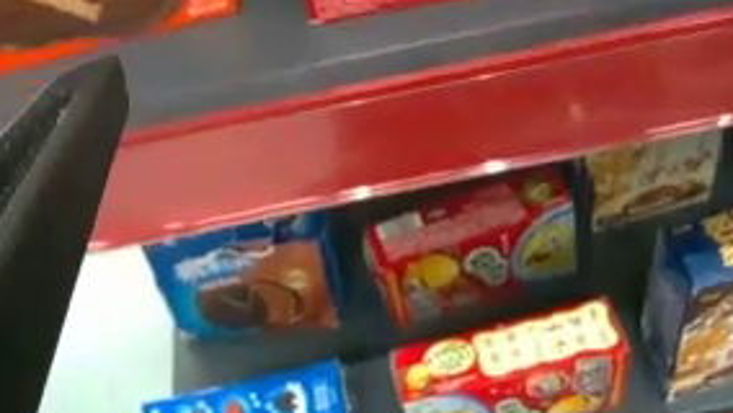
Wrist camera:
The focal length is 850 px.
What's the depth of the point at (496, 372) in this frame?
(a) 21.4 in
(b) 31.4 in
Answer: a
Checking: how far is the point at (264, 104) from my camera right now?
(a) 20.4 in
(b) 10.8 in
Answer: b
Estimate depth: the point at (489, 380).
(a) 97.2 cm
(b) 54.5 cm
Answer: b
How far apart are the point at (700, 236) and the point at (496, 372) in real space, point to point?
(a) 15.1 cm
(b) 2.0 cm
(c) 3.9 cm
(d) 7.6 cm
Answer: a
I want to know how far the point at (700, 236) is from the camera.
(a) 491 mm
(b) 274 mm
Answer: a
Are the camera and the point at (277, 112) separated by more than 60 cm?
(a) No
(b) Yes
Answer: a
